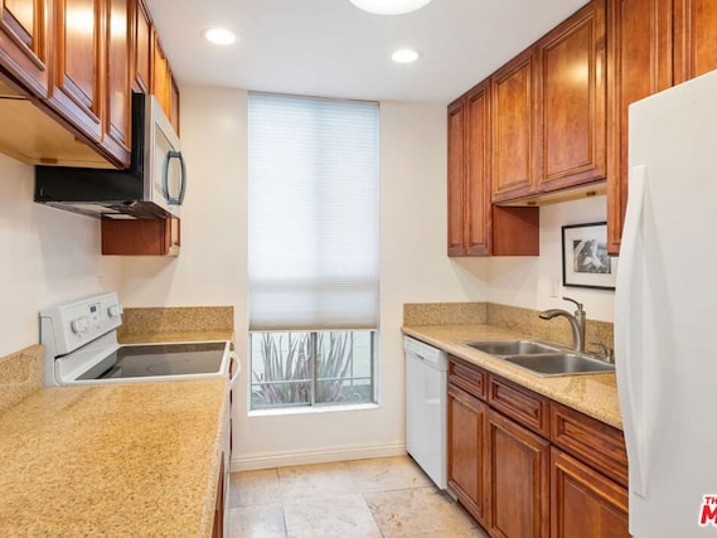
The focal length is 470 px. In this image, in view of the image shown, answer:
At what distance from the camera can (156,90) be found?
2.12 m

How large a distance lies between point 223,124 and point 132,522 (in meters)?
2.57

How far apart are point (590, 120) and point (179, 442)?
1.93 meters

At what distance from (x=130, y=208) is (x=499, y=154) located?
1939 millimetres

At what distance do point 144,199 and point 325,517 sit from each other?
6.03ft

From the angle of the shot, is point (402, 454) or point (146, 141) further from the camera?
point (402, 454)

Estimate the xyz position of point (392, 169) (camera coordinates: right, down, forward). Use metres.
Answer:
(0.23, -0.68, 3.22)

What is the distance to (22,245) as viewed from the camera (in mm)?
1579

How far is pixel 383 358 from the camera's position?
3223mm

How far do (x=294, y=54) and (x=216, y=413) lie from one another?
187 centimetres

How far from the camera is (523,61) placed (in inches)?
94.9

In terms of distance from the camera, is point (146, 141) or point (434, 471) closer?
point (146, 141)

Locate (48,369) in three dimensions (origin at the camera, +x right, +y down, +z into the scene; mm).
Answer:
(-1094, 356, 1646)

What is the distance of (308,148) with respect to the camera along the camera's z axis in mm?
3096

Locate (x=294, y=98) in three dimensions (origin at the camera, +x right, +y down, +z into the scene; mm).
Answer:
(-421, -1115, 3063)

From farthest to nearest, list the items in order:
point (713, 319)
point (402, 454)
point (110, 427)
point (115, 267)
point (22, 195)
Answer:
point (402, 454), point (115, 267), point (22, 195), point (110, 427), point (713, 319)

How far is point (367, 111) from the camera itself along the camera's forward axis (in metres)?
3.19

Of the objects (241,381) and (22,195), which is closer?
(22,195)

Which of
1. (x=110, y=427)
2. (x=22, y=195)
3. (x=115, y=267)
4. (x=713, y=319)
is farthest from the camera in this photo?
(x=115, y=267)

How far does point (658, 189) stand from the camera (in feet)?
3.65

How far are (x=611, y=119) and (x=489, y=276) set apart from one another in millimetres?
1646

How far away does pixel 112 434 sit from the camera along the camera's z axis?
120 cm

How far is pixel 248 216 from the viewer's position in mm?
2989
